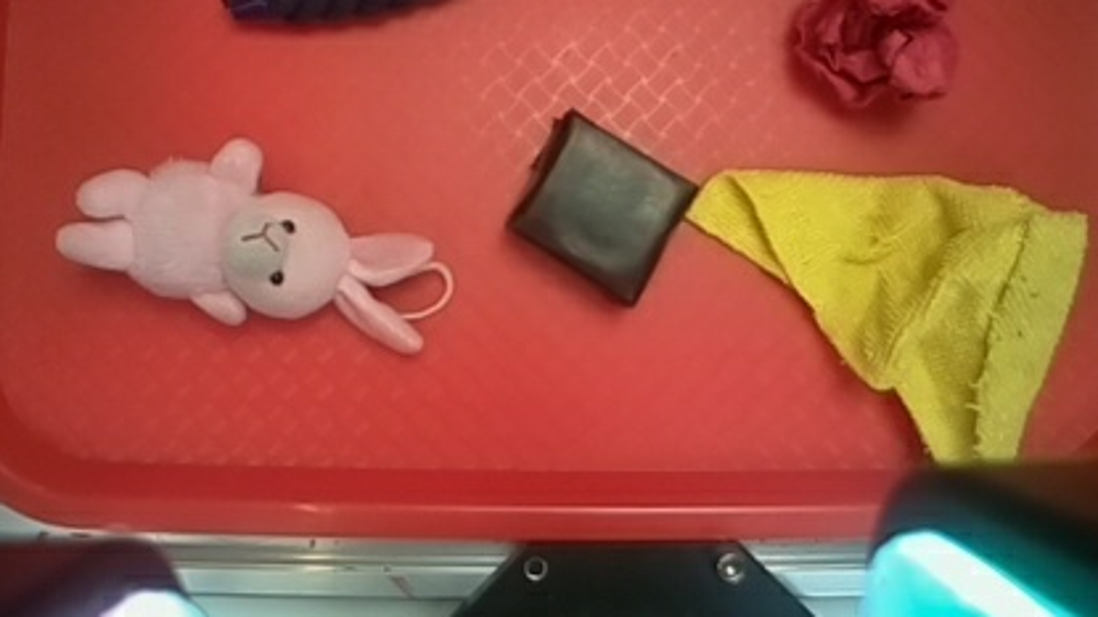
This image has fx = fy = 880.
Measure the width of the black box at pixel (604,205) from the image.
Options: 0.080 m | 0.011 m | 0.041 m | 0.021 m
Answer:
0.041 m
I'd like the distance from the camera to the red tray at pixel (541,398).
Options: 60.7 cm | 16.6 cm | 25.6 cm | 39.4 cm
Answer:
25.6 cm
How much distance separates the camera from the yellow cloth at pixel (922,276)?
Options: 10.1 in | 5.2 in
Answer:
10.1 in
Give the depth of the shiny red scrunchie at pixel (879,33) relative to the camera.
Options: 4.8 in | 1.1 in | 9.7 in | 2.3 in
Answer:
9.7 in
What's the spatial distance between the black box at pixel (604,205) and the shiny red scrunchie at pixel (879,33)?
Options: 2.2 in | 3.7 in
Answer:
3.7 in
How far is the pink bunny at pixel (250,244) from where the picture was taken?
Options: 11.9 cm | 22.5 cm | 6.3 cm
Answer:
22.5 cm
